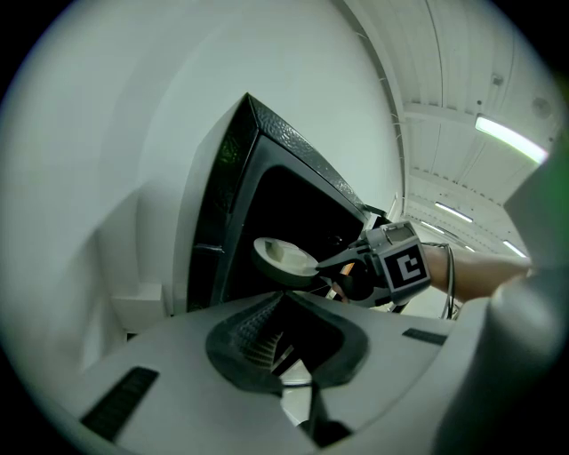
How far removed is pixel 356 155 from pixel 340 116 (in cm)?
40.1

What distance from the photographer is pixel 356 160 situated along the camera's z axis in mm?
1056

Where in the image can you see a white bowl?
(283, 258)

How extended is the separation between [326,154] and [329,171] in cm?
83.3

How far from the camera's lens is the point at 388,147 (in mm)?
1471

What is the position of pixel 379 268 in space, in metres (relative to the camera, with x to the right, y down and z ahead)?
(0.121, 0.053, 0.147)

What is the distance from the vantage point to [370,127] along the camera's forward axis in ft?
3.337

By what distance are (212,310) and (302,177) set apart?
0.127m

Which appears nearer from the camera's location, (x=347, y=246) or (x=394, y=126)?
(x=347, y=246)

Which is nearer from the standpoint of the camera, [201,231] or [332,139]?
[201,231]

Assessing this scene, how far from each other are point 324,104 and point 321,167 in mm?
879

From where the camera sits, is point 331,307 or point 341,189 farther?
point 341,189

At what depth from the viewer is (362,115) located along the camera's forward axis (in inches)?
34.88

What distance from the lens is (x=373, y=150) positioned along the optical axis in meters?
1.209

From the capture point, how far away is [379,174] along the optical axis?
1.518 meters

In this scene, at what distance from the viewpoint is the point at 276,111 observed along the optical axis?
511 millimetres

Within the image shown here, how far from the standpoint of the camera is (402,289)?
0.119 metres

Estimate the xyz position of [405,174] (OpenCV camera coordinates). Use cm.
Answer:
(285.0, -123.9, 239.7)
